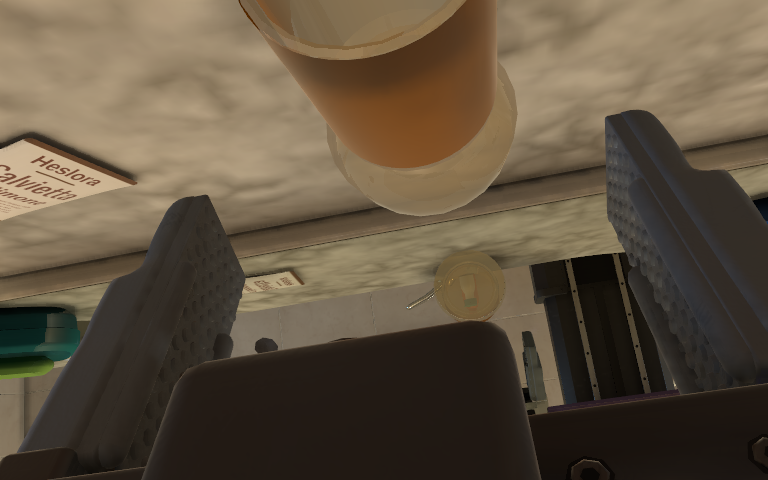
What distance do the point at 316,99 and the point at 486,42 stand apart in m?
0.05

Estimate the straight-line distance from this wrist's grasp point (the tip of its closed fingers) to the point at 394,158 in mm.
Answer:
44

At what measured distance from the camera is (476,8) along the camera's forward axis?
0.470 ft

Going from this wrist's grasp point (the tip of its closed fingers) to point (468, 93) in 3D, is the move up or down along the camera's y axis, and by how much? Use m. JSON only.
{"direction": "up", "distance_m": 0.031}

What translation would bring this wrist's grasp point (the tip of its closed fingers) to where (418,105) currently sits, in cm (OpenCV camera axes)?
(0.3, -2.6, 0.6)

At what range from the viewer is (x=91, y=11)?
20.4cm

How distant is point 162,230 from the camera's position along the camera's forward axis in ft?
0.48

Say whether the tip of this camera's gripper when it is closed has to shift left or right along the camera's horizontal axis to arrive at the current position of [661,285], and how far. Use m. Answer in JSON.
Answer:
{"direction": "right", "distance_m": 0.047}

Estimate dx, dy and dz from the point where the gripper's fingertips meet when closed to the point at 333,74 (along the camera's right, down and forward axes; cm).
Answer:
(-1.8, -2.9, -1.2)

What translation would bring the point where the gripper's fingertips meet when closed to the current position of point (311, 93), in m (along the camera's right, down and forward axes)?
(-0.025, -0.030, 0.010)

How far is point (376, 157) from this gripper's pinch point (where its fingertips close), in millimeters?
47

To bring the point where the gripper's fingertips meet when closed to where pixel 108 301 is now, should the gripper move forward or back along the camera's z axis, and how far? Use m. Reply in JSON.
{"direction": "back", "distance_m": 0.031}

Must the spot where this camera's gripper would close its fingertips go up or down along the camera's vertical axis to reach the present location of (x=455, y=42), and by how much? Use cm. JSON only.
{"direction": "up", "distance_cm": 3.6}

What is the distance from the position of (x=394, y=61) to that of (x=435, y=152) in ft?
0.20

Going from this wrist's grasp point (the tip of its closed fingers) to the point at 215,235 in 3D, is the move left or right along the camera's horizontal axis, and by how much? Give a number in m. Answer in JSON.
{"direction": "left", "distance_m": 0.048}

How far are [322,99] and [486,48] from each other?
45 millimetres

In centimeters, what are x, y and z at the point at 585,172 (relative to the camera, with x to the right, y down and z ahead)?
(13.4, -4.5, 42.3)

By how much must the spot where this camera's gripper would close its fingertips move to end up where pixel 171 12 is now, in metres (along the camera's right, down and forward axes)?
(-0.077, -0.066, 0.052)

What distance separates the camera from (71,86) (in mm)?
245

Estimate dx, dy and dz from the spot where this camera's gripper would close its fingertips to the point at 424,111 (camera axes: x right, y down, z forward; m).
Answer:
(0.005, -0.025, 0.011)
